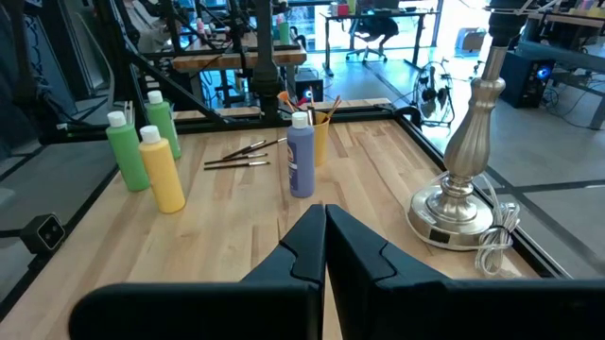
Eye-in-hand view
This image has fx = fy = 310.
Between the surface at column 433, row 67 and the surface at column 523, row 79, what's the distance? 1.15 m
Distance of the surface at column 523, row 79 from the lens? Estimated at 2.94 m.
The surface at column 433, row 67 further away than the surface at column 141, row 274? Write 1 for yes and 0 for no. 1
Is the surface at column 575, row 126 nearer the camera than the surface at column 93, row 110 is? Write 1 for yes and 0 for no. 1
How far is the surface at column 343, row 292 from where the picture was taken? The surface at column 343, row 292 sits about 0.08 m away.
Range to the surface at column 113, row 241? Estimated at 0.51 m.
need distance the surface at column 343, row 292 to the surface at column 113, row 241 roughly 0.54 m
